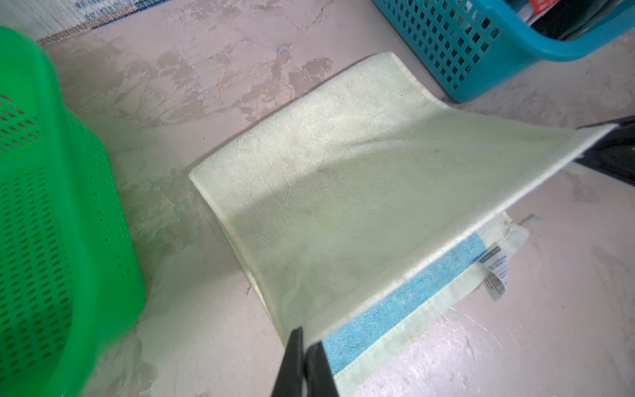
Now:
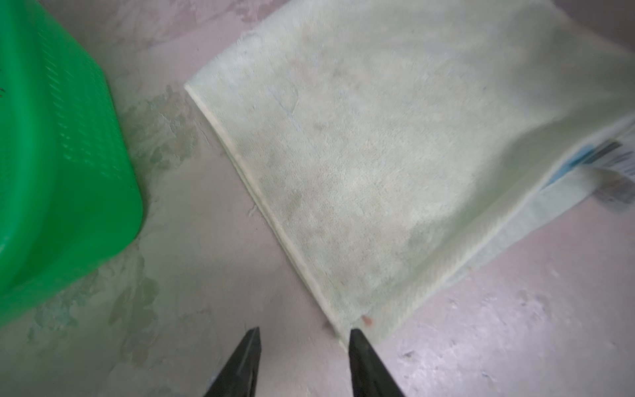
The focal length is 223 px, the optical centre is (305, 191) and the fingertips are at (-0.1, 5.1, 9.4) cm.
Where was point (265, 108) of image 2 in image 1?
[260, 195]
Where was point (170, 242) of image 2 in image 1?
[169, 325]
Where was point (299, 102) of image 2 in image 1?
[289, 191]
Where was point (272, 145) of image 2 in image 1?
[266, 228]
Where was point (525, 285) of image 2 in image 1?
[453, 365]
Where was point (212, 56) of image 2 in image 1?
[216, 148]
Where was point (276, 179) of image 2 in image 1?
[271, 258]
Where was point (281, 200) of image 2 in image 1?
[275, 279]
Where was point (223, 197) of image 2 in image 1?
[223, 280]
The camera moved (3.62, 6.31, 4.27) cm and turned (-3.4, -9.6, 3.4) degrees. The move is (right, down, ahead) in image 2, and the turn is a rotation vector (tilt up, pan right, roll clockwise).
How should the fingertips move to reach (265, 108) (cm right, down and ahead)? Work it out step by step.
Match in image 1: (260, 195)
Lens distortion: small
Corrected for the turn = (260, 195) rotated by (3.4, 9.6, -3.4) degrees = (298, 183)
Shift in y = 183 − 108 = 75 px
Pixels from centre = 183 − 191 = -8 px
Depth = (focal length × move down − pixels from centre × move ahead) ÷ shift = (223 × 6.31 − (-8) × 4.27) ÷ 75 = (1407.13 − (-34.16)) ÷ 75 = 1441.29 ÷ 75 = 19.2 cm
Right of the camera ≈ -3.5 cm
Down from the camera ≈ -6.7 cm
From the fingertips = (right, down, depth) − fingertips = (-3.5, -6.7, 19.2) − (-0.1, 5.1, 9.4) = (-3.4, -11.8, 9.8) cm
Between the fingers? no
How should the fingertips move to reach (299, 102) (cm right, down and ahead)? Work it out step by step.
Match in image 1: (289, 191)
Lens distortion: small
Corrected for the turn = (289, 191) rotated by (3.4, 9.6, -3.4) degrees = (326, 178)
Shift in y = 178 − 102 = 76 px
Pixels from centre = 178 − 191 = -13 px
Depth = (focal length × move down − pixels from centre × move ahead) ÷ shift = (223 × 6.31 − (-13) × 4.27) ÷ 76 = (1407.13 − (-55.51)) ÷ 76 = 1462.64 ÷ 76 = 19.2 cm
Right of the camera ≈ -0.5 cm
Down from the camera ≈ -7.2 cm
From the fingertips = (right, down, depth) − fingertips = (-0.5, -7.2, 19.2) − (-0.1, 5.1, 9.4) = (-0.4, -12.3, 9.8) cm
Between the fingers? no
